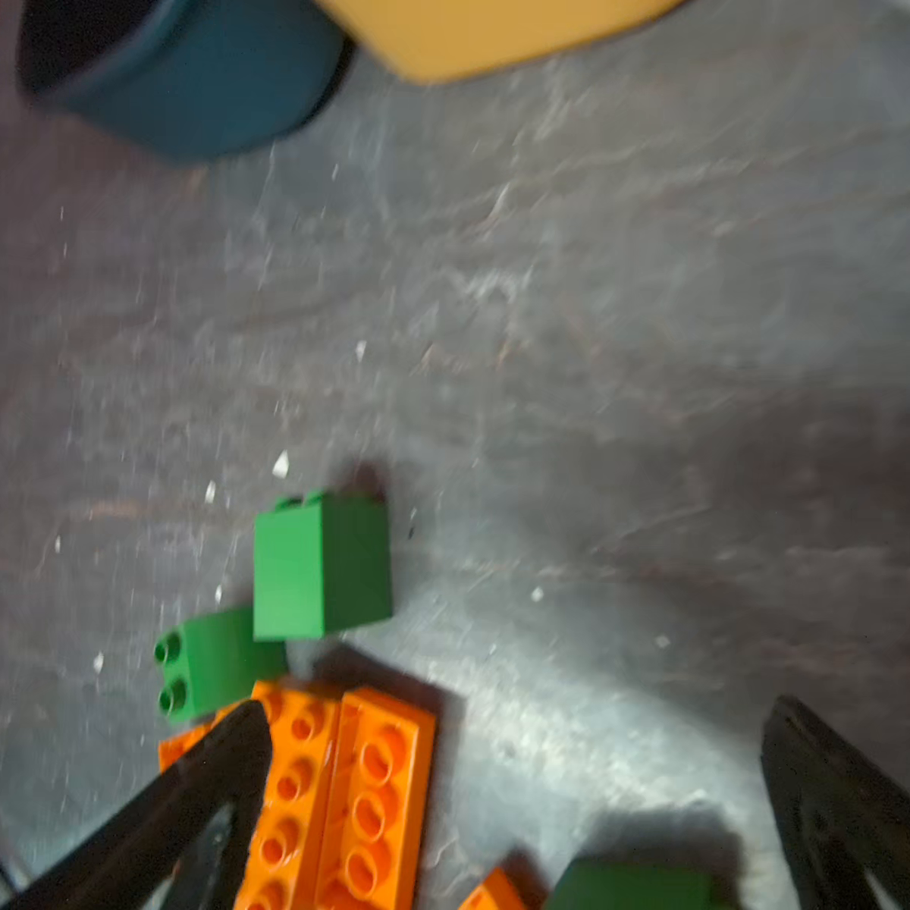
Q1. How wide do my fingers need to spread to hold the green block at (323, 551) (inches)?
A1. 1.7 in

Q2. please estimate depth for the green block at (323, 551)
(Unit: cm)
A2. 16.0 cm

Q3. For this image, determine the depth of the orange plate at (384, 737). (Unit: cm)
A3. 16.5 cm

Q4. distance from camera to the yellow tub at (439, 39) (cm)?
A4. 16.6 cm

